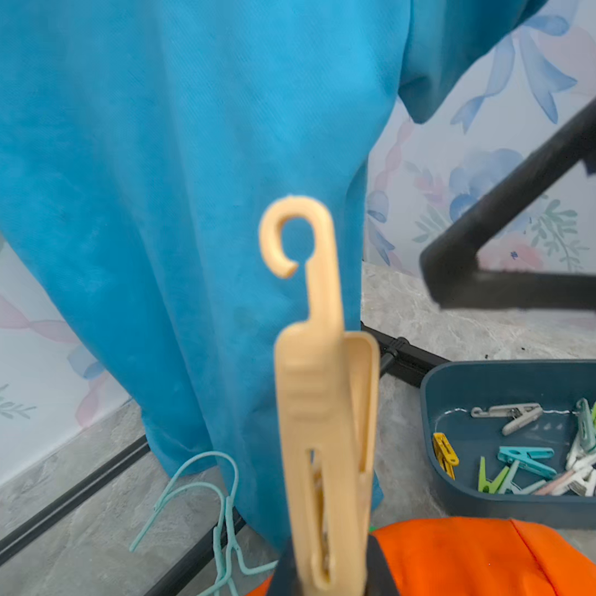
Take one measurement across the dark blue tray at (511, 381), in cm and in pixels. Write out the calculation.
Physical span ≈ 17.3 cm
Edges: (575, 360), (575, 528)
Span in the image = 528 - 360 = 168 px
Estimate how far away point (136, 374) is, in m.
0.382
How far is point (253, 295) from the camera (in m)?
0.240
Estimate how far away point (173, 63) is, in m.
0.206
